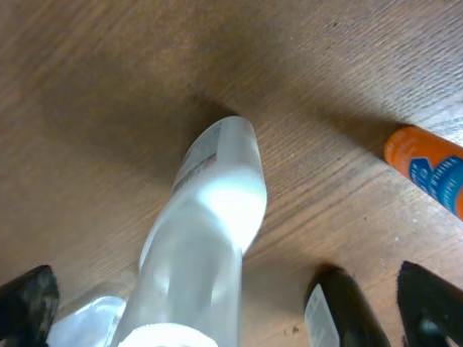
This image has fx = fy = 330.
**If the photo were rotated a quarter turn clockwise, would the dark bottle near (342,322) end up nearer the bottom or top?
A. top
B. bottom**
B.

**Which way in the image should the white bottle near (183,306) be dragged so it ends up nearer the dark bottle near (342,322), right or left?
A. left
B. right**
B.

